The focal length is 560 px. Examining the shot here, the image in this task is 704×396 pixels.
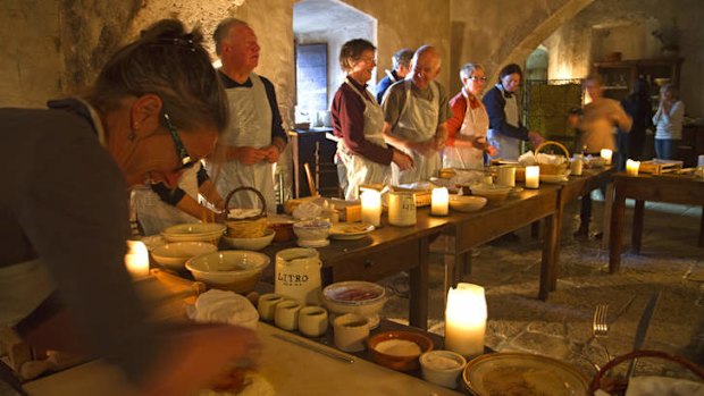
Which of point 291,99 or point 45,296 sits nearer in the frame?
point 45,296

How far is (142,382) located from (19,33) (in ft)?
10.0

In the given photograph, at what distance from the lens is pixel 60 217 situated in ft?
2.51

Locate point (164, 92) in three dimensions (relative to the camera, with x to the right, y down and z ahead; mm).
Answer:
(-353, -198, 1060)

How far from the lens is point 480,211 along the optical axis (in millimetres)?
3133

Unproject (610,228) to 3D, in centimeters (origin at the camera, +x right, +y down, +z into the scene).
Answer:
(235, 28, 513)

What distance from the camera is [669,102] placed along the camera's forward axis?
916 centimetres

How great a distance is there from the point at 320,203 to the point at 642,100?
6.90 m

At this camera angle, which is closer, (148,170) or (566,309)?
(148,170)

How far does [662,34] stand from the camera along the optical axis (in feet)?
37.0

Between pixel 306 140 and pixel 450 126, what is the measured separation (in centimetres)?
270

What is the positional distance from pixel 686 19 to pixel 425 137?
362 inches

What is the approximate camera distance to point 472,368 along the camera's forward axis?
1242 millimetres

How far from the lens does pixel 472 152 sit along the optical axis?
5.22 meters

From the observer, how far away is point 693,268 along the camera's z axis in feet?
15.8

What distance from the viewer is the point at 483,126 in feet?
17.7

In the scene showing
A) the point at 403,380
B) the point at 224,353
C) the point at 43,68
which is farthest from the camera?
the point at 43,68

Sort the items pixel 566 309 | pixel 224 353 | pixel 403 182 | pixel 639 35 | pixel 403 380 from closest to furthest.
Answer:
pixel 224 353, pixel 403 380, pixel 566 309, pixel 403 182, pixel 639 35

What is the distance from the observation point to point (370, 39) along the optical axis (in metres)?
6.84

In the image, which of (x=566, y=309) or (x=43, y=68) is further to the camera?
(x=566, y=309)

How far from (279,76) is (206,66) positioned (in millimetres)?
4293

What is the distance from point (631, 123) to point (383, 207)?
6.24 m

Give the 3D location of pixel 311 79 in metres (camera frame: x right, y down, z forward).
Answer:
(-0.60, -1.77, 8.45)
